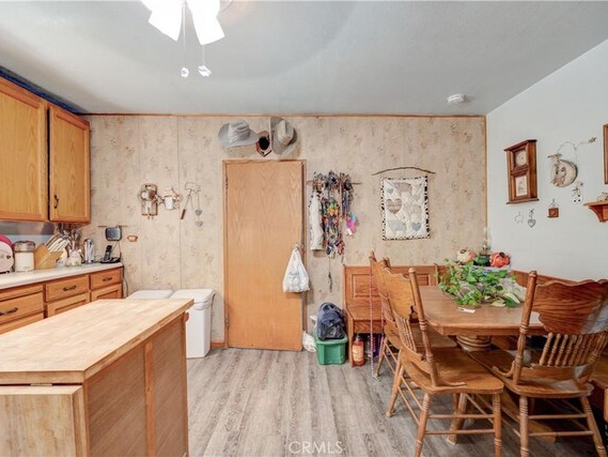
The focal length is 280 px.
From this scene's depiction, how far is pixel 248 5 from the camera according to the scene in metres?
1.54

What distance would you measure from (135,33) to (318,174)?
1880 mm

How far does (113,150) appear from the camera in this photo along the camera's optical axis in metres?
2.93

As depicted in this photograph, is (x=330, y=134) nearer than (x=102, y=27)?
No

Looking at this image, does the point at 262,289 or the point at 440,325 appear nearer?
the point at 440,325

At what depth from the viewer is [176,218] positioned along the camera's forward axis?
2979 millimetres

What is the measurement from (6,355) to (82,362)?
23cm

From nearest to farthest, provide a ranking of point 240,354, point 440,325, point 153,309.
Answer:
point 153,309 < point 440,325 < point 240,354

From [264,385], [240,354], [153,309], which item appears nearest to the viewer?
[153,309]

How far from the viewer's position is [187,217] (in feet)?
9.79

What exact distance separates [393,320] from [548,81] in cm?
237

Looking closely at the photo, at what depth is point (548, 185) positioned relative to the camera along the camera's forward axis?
7.84ft

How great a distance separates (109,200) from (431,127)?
3591 millimetres

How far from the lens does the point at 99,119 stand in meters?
2.91

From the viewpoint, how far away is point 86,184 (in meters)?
2.81

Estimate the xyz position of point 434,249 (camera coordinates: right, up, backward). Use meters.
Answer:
(1.43, -0.24, -3.12)

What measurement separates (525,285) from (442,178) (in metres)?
1.30

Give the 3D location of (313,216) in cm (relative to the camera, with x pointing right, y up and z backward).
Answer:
(10, 12, -293)

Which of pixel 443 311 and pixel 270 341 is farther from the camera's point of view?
pixel 270 341

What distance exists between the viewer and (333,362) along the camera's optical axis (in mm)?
2608

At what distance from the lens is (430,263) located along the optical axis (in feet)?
10.2

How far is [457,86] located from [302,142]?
59.3 inches

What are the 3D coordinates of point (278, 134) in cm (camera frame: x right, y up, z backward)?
(-27, 98, -289)
